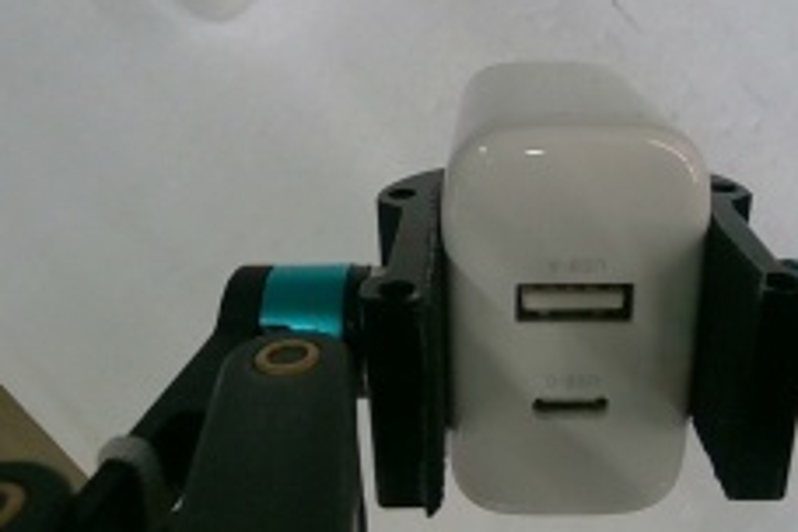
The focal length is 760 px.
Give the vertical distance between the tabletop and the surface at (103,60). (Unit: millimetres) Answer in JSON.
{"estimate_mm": 0}
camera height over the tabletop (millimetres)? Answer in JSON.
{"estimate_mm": 253}
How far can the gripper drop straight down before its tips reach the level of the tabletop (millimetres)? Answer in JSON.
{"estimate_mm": 141}
